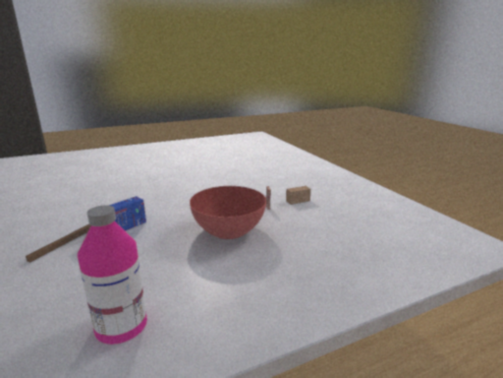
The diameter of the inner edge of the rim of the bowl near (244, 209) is 15.1 cm.
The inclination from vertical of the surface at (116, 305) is 0 degrees.
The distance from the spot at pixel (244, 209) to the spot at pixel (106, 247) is 38.6 cm.
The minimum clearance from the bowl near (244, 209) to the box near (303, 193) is 11.5 cm.
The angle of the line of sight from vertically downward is 68 degrees.
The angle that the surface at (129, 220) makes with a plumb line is 0 degrees.
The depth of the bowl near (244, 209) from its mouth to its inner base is 6.5 cm.
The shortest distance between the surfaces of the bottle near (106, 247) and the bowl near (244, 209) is 18.4 cm.
